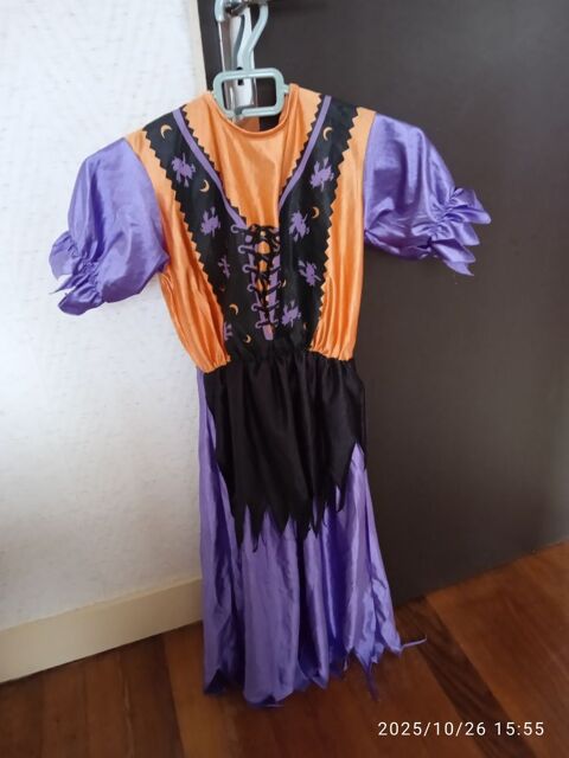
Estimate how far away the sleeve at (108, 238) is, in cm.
65.8
